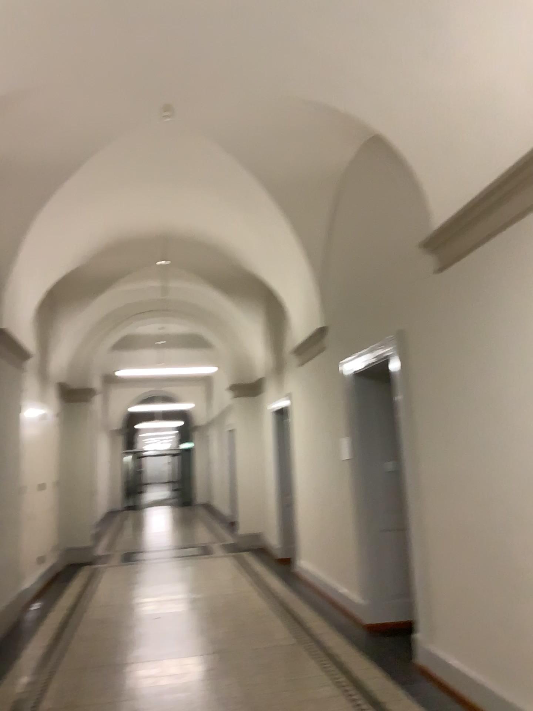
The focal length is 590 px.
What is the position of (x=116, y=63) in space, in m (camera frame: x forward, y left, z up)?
(4.52, 1.14, 2.17)

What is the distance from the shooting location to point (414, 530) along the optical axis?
4180mm

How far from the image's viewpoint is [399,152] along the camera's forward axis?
411 cm

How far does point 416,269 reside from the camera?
13.8ft

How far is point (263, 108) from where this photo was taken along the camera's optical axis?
195 inches

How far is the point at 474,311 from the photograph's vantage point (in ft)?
11.7

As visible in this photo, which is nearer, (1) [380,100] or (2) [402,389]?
(1) [380,100]

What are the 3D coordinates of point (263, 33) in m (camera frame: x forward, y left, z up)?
(4.10, 0.01, 2.18)

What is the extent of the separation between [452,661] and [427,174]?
3.10m

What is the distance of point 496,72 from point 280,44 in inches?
64.3

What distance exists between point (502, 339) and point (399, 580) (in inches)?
84.1

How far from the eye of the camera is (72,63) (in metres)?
4.36

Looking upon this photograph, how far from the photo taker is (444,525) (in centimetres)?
376

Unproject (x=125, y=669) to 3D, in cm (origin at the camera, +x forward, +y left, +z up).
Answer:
(445, 105, -241)

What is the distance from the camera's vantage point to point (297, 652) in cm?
461

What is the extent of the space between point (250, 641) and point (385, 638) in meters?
1.11

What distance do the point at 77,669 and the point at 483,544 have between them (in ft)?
10.3

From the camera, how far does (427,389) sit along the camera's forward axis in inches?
162

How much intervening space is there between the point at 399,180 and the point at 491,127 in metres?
0.99
